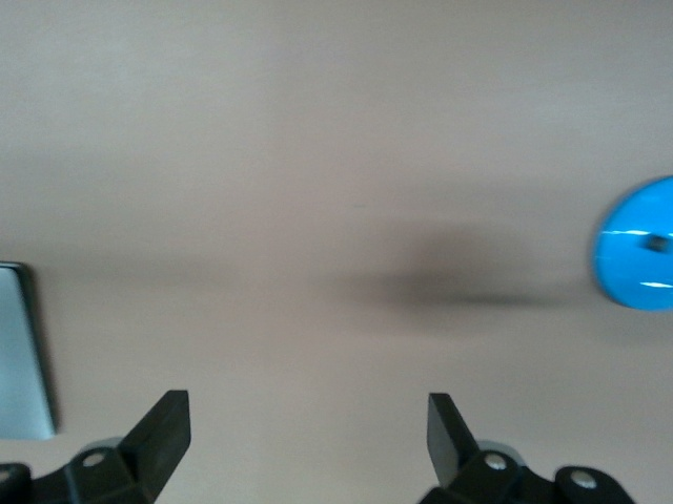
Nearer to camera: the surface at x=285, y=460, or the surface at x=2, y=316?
The surface at x=2, y=316 sits closer.
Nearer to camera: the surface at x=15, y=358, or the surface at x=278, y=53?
The surface at x=278, y=53 sits closer.
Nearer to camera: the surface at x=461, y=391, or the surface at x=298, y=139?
The surface at x=298, y=139 sits closer.
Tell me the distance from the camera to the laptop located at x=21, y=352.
Roughly 425 mm.
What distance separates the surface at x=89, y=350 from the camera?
Maybe 434 mm.
